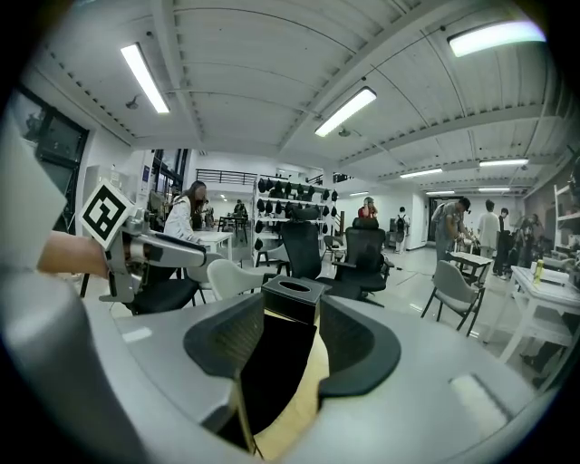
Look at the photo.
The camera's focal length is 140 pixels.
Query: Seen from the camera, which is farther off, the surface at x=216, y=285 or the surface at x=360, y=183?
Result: surface at x=360, y=183
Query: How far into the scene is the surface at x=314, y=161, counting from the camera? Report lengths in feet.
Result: 12
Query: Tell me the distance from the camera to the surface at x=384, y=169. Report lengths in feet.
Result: 12
